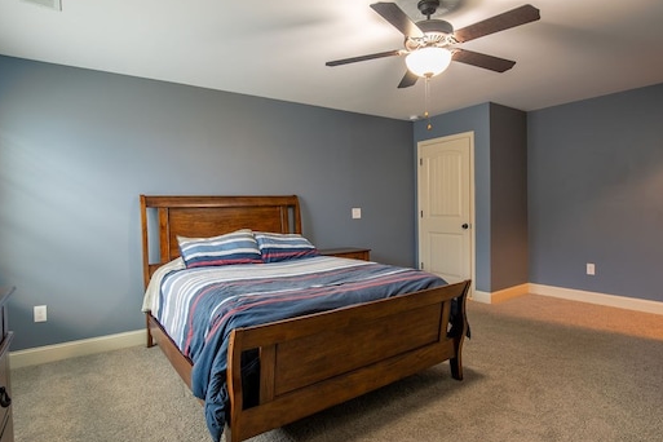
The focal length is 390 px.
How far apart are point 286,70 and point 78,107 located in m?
1.68

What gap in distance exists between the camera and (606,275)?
431 centimetres

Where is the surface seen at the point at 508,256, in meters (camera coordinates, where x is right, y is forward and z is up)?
(2.11, 4.69, -0.42)

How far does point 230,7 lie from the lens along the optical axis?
2.26 meters

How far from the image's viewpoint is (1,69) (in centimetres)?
289

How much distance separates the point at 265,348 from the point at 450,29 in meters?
1.94

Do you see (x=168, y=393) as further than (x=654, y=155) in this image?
No

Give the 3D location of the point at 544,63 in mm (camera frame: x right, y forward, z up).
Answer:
(1756, 3216, 1293)

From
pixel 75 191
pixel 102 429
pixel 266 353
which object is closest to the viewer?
pixel 266 353

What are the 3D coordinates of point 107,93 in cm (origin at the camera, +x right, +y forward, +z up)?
(-185, 326, 105)

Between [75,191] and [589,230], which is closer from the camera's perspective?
[75,191]

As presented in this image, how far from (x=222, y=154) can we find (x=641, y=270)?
4428mm

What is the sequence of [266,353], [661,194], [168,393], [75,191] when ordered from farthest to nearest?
[661,194] > [75,191] > [168,393] > [266,353]

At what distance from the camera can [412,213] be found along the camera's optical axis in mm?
5318

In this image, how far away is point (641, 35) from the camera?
8.84ft

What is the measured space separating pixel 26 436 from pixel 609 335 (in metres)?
4.16

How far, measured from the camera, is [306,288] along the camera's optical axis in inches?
91.4

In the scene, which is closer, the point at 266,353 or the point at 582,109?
the point at 266,353

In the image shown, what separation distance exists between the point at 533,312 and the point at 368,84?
113 inches

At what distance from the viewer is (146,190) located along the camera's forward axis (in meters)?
3.44

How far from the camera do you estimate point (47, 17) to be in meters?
2.35

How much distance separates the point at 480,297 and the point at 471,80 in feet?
7.93

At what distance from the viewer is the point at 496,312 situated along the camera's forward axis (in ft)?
13.5
